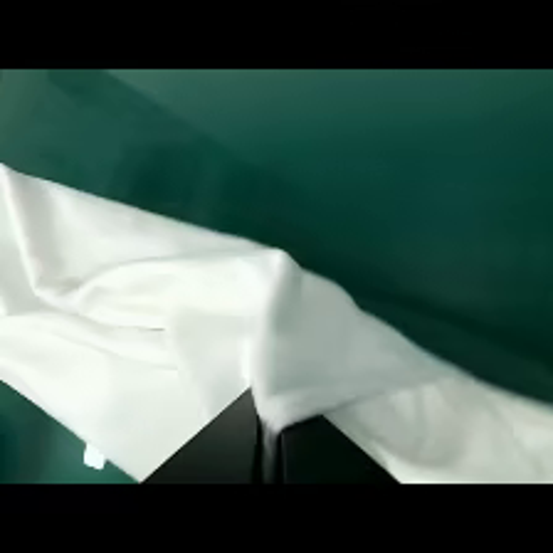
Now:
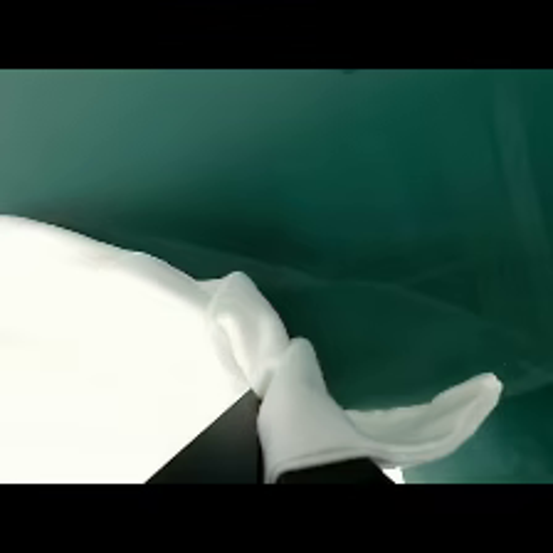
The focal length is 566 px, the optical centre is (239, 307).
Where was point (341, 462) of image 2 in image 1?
on the gripper
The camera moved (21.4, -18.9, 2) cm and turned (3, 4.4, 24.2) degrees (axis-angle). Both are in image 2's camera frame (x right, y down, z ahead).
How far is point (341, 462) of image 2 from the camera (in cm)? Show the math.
In image 1: it moves with the camera, so can't triangulate
Depth ~ 13.2 cm
